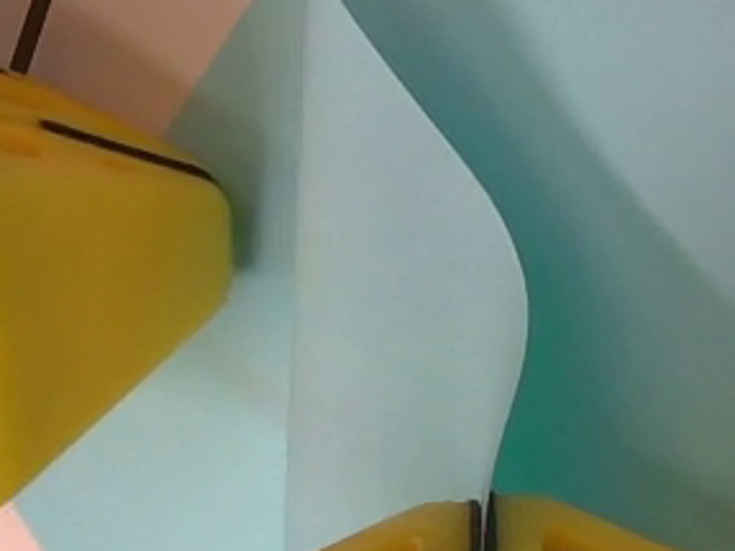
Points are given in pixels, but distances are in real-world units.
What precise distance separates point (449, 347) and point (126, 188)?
0.037 metres

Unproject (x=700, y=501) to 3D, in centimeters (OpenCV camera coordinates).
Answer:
(3.3, 2.2, 9.9)

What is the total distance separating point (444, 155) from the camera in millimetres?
109

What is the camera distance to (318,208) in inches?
4.70

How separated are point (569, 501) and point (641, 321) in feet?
0.069

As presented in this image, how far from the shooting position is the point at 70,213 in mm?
101

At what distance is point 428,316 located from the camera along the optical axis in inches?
4.34

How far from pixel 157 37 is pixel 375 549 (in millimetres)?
80

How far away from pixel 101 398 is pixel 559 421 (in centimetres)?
4.8

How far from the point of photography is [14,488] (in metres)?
0.102

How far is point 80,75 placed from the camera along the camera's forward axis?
0.470 feet

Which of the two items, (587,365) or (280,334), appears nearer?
(587,365)

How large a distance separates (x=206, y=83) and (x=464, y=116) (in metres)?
0.038

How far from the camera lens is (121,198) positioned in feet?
0.348

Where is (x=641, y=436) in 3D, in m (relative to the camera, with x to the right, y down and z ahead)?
(0.028, 0.016, 0.102)

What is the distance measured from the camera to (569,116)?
10.3 cm

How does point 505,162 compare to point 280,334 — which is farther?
point 280,334

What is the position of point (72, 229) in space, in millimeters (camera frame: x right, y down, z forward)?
(-28, -5, 101)

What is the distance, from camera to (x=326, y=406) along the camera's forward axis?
119 mm

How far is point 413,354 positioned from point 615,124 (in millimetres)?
33
